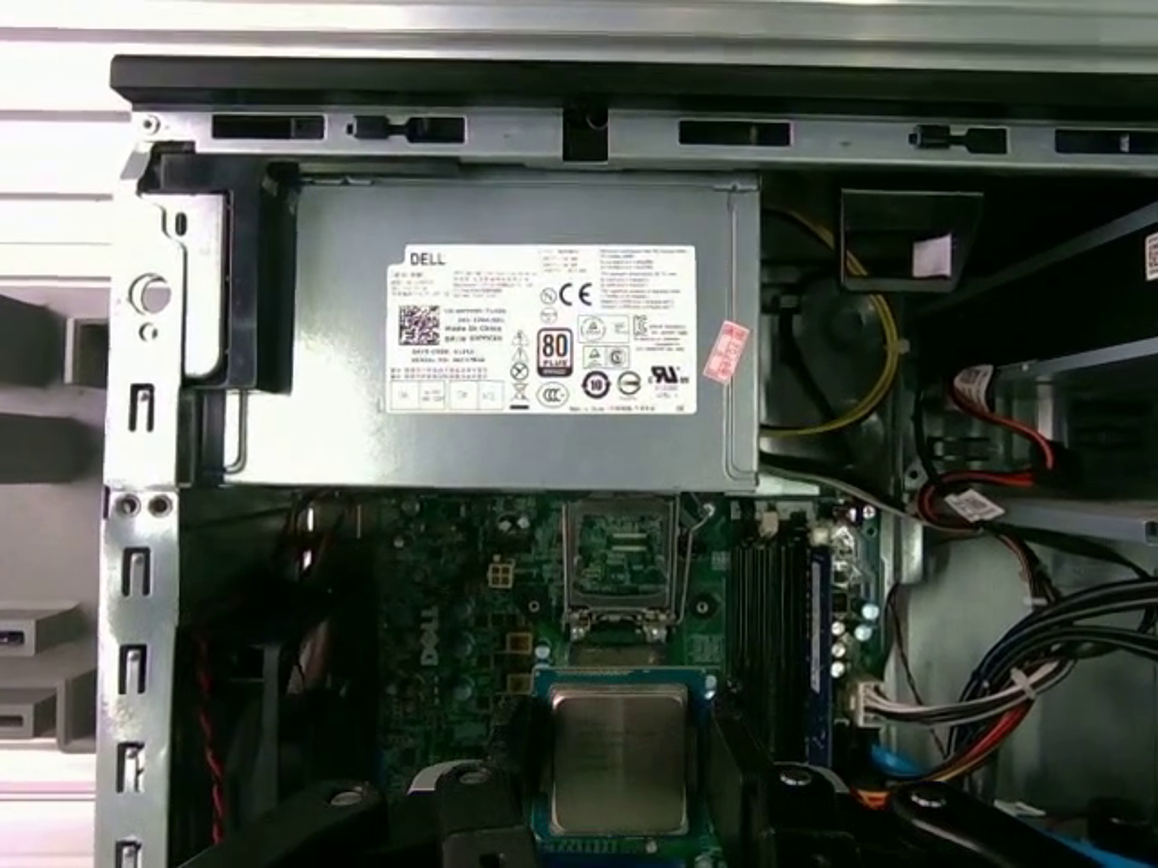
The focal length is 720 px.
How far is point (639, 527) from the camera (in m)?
0.319
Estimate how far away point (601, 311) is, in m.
0.180
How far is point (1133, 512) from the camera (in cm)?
19.7
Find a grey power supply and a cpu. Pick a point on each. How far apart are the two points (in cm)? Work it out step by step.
Grey power supply: at (525, 324), depth ≈ 17.9 cm
Cpu: at (617, 758), depth ≈ 15.4 cm
Offset in the image plane ≈ 10.0 cm
Depth offset = 17.9 - 15.4 = 2.5 cm
Distance = √(offset in the image plane² + depth offset²) = √(10.0² + 2.5²) = 10.3 cm
